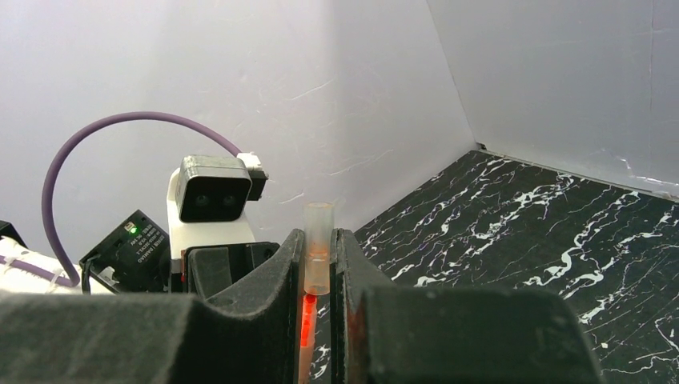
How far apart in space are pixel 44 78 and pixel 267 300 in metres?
0.72

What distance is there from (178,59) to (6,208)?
0.40 m

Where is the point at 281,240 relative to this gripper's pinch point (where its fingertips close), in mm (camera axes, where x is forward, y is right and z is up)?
(650, -126, -86)

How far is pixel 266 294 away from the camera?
0.08 meters

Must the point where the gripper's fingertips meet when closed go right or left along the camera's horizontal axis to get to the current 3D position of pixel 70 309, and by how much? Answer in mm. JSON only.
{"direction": "left", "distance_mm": 17}

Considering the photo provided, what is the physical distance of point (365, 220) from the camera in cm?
83.3

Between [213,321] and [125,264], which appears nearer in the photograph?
[213,321]

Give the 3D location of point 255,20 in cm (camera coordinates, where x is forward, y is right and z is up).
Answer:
(65.0, -15.8, 33.0)

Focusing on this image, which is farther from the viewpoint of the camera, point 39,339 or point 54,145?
point 54,145

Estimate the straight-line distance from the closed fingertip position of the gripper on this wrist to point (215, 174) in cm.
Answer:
10.1

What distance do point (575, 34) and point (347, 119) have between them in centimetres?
42.9

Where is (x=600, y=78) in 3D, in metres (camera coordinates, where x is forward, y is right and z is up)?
(0.529, 0.401, 0.180)

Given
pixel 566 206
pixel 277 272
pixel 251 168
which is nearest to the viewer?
pixel 277 272

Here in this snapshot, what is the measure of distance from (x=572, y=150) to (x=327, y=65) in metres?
0.50

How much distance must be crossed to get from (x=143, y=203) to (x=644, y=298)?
802 millimetres

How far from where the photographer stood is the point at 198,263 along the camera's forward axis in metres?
0.20

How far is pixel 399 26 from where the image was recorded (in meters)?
0.75

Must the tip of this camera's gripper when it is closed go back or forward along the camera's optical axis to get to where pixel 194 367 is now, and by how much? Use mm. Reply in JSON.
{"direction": "back", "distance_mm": 115}

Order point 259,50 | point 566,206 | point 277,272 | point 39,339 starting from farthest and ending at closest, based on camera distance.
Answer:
1. point 259,50
2. point 566,206
3. point 277,272
4. point 39,339

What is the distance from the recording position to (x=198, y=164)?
0.22 metres

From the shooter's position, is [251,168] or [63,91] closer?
[251,168]

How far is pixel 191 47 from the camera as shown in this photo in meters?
0.63

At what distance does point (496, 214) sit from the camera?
0.64 m

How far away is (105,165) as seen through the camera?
24.98 inches

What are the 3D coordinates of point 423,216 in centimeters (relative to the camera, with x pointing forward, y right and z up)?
(74.7, 17.9, -4.5)

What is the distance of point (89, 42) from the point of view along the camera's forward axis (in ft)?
1.89

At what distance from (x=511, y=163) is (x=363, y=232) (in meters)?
0.36
